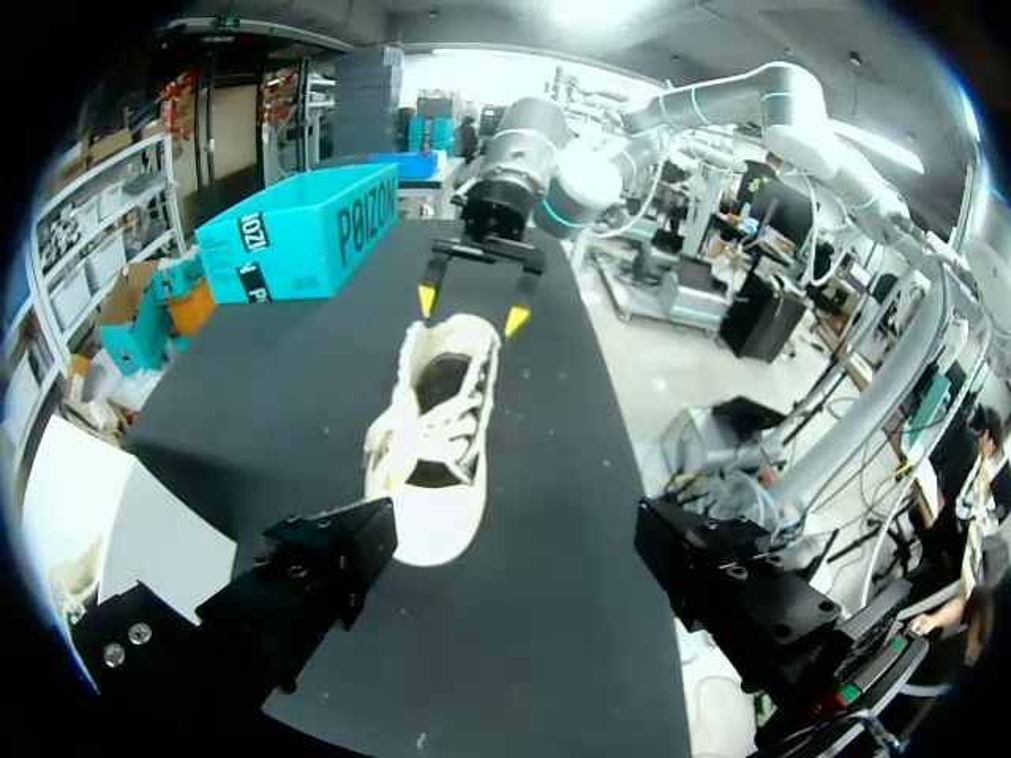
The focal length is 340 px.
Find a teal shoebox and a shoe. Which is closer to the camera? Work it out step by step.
Teal shoebox: pixel (296, 237), depth ≈ 37.2 cm
Shoe: pixel (427, 465), depth ≈ 22.8 cm
Compare the depths: 22.8 < 37.2
Answer: shoe
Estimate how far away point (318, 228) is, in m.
0.37
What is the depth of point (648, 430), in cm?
137.4
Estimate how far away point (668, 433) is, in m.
1.06
